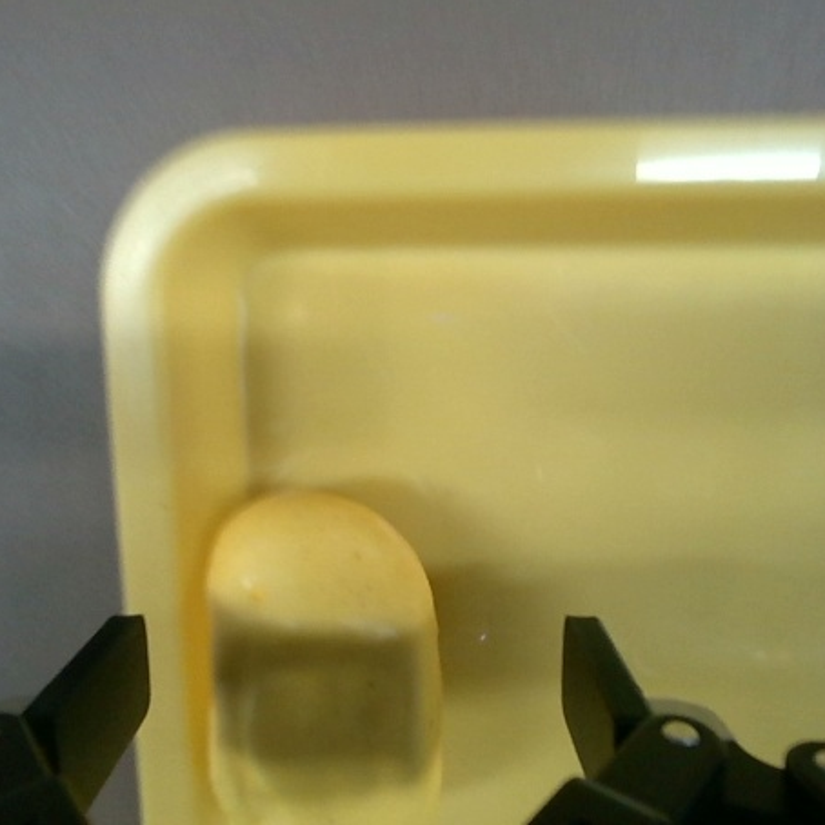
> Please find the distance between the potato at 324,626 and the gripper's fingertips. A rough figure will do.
1 cm
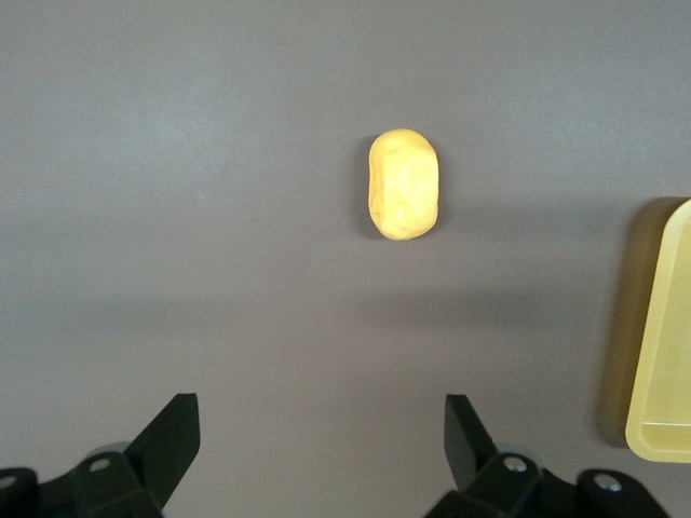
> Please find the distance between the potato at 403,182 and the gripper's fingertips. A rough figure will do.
22 cm
